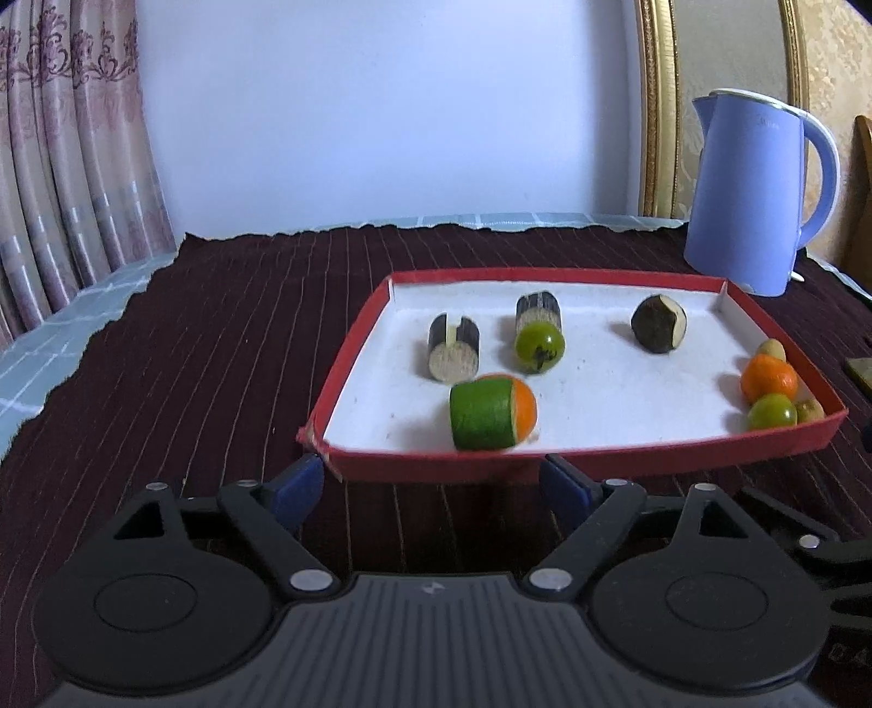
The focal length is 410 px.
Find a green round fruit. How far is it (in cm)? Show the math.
Position in the image: (540, 345)
Edges: (527, 324), (552, 366)
Size in pixels = √((552 - 527)² + (366 - 324)²) = 49 px
Actual size ≈ 3.1 cm
Distance = focal length × actual size / size in pixels = 410 × 3.1 / 49 = 25.9 cm
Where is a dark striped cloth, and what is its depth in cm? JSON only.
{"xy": [195, 391], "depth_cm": 27.3}
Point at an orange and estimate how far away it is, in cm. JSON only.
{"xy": [767, 374], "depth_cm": 19.2}
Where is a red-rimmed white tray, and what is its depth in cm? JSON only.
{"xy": [625, 412], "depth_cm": 22.6}
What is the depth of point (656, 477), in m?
0.18
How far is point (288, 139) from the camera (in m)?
0.80
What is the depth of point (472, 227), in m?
0.53
